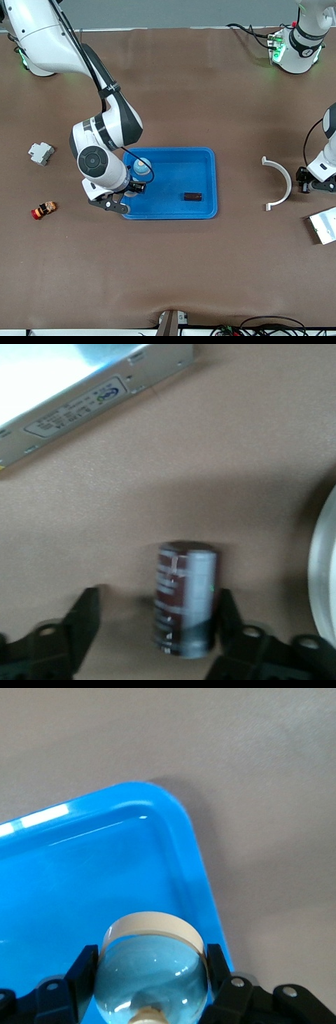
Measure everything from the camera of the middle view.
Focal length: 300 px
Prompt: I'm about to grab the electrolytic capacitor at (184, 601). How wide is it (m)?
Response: about 0.028 m

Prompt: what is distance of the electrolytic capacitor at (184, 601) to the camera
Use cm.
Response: about 13.2 cm

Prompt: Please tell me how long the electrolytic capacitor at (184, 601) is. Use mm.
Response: about 52 mm

